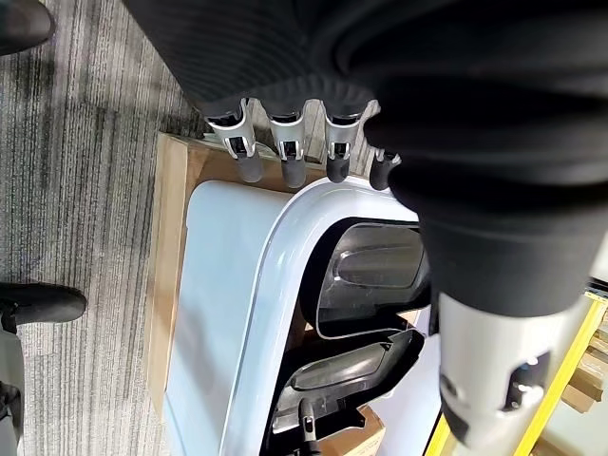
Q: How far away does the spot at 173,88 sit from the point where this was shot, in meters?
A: ~0.490 m.
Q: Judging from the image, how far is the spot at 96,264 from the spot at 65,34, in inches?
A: ~13.7 in.
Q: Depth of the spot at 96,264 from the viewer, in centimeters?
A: ~51.9 cm.
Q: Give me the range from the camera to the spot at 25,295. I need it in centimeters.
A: ~46.0 cm.
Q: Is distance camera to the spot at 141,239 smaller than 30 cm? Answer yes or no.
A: No.
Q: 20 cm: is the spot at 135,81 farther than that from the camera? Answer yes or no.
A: Yes.
